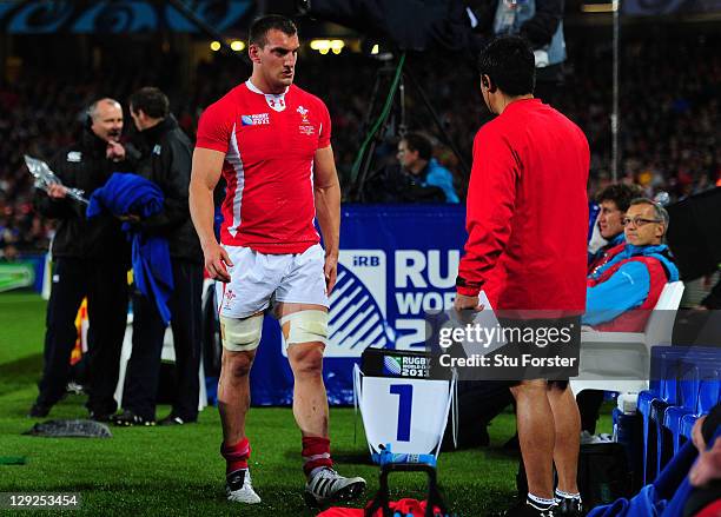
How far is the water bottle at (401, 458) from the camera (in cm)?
1097.7
